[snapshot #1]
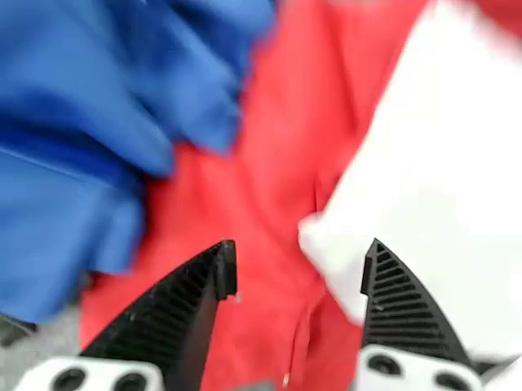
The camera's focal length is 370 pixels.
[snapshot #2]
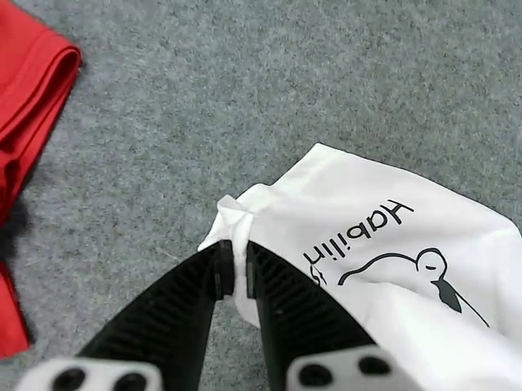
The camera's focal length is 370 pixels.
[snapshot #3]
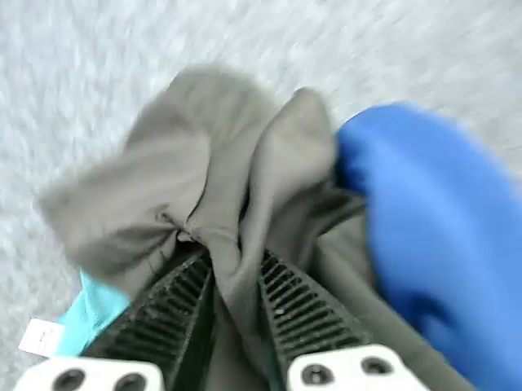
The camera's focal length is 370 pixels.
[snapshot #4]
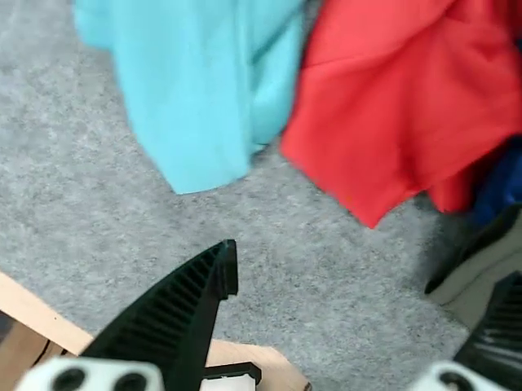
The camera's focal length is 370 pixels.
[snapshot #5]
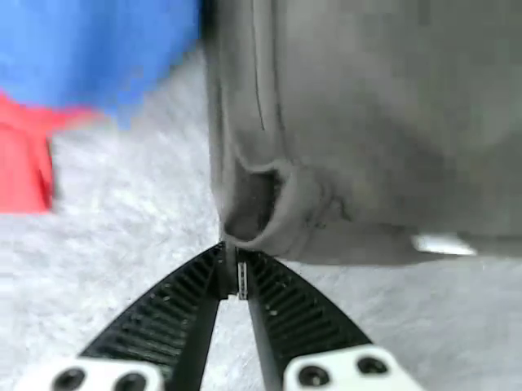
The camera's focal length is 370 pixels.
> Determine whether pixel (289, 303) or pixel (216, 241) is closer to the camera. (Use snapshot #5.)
Pixel (289, 303).
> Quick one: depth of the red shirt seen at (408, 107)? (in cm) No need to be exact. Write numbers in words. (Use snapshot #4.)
Seventeen centimetres.
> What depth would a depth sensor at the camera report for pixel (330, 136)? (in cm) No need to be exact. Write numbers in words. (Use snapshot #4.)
Eighteen centimetres.
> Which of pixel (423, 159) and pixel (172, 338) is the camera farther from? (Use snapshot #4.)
Pixel (423, 159).
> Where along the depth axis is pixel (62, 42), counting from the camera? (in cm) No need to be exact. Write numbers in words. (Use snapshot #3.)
Twenty-five centimetres.
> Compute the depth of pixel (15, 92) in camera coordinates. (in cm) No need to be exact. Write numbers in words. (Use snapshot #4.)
Seventeen centimetres.
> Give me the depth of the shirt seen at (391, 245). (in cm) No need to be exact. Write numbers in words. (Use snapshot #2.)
Twenty-three centimetres.
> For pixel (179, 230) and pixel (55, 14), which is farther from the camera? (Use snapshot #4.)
Pixel (179, 230).
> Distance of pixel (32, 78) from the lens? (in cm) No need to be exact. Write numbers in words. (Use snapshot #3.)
Twenty-four centimetres.
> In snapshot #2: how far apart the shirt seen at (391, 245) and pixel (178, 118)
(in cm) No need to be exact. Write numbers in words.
Sixteen centimetres.
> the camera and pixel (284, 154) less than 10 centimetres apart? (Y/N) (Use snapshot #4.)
N.
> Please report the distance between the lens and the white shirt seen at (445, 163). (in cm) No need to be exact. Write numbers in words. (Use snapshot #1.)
Eighteen centimetres.
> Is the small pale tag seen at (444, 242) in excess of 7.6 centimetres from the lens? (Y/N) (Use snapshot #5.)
Y.
